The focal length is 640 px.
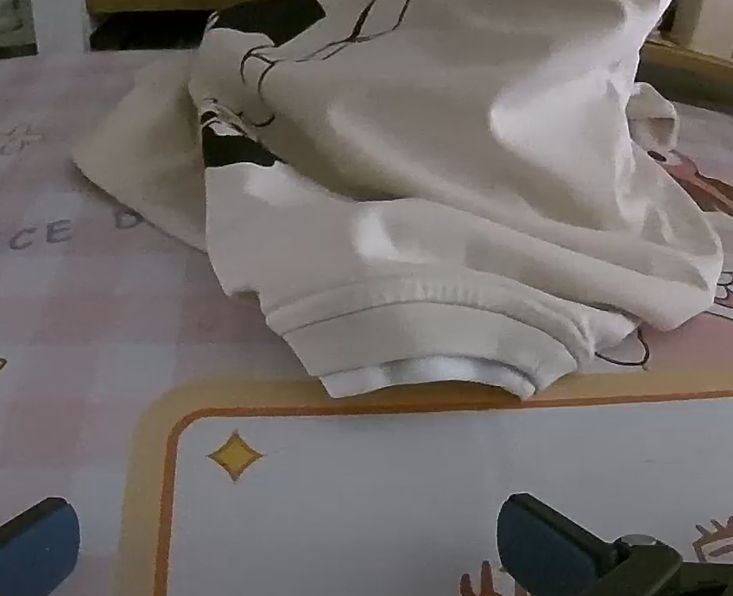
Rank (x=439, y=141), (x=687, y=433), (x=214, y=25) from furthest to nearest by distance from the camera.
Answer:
(x=214, y=25) > (x=439, y=141) > (x=687, y=433)

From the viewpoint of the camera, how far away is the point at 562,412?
204 mm

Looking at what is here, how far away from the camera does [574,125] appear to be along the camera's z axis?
26.0cm

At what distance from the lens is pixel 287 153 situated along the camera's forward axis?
26.0 cm

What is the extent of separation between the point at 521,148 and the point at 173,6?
0.337 m

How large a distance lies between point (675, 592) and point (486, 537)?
0.287ft

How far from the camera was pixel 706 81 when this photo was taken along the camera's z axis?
1.754ft

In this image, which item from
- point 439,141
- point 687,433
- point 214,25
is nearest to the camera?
point 687,433

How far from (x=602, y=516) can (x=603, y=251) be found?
10.9 centimetres

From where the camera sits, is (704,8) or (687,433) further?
(704,8)

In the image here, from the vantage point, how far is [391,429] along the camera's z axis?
0.627ft

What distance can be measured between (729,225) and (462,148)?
198 millimetres

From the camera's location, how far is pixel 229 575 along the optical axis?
147mm

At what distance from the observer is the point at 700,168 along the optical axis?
0.390 metres

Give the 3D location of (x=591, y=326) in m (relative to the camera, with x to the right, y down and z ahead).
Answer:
(0.077, 0.009, 0.211)

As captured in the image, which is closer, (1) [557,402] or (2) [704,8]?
(1) [557,402]

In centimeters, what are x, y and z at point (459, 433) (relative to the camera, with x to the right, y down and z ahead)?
(2.9, 4.1, 19.3)

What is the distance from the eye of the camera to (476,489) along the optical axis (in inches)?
6.98

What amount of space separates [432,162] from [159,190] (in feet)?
0.393

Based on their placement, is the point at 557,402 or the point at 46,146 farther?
the point at 46,146

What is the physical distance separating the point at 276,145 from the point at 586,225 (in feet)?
0.436

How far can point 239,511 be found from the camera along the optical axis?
16.3 cm

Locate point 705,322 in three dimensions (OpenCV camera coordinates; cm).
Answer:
(14.9, 0.8, 25.5)
